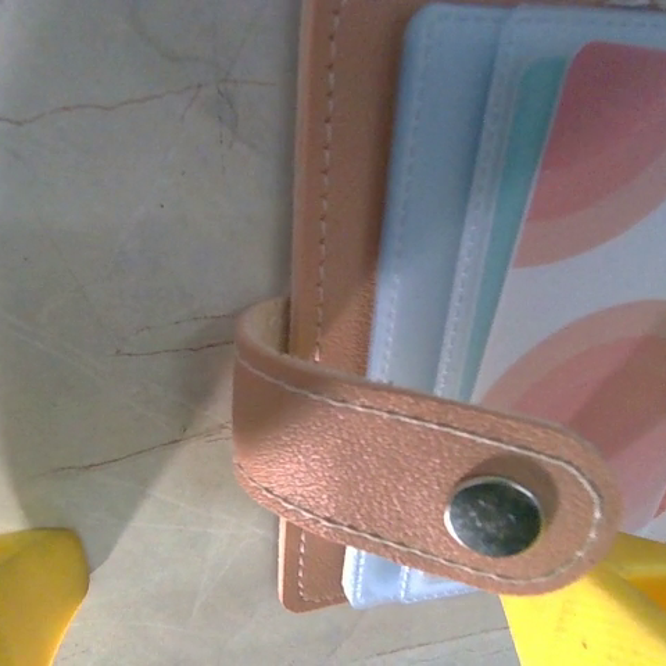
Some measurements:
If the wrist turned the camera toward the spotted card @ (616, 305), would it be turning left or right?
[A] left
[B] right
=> B
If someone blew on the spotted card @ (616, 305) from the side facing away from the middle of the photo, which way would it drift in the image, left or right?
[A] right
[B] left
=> B
